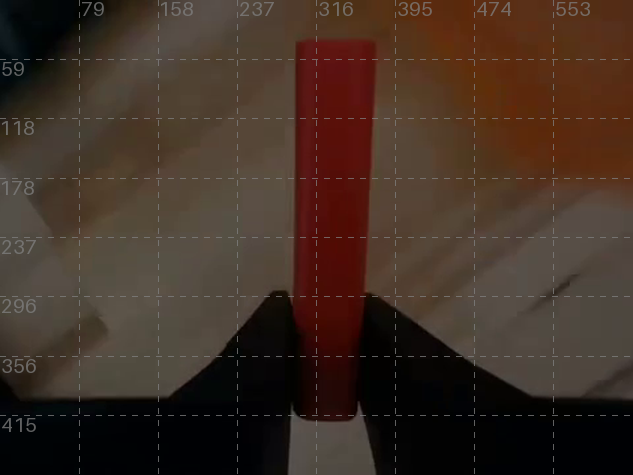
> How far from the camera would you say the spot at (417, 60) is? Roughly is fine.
Roughly 0.16 m
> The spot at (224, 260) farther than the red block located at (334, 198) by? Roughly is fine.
Roughly 0.09 m
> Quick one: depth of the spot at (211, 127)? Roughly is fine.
Roughly 0.17 m
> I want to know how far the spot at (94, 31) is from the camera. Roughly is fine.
Roughly 0.17 m
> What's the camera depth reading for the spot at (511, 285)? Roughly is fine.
Roughly 0.16 m
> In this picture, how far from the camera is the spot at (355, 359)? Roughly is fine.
Roughly 0.09 m
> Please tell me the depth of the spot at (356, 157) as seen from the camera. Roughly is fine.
Roughly 0.08 m
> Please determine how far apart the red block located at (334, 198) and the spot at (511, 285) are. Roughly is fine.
Roughly 0.11 m
